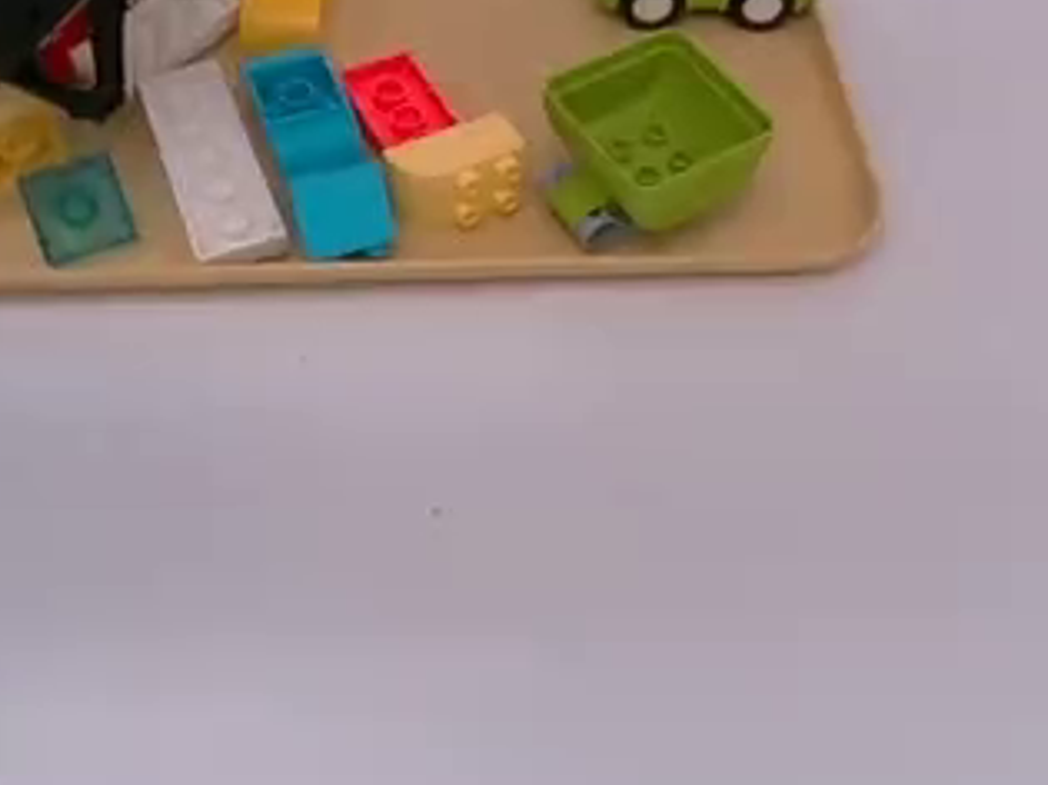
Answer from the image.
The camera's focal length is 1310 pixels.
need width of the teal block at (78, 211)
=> 3.3 cm.
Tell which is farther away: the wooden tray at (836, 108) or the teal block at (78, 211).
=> The wooden tray.
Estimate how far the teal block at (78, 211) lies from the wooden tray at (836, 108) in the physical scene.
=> 29.8 cm.
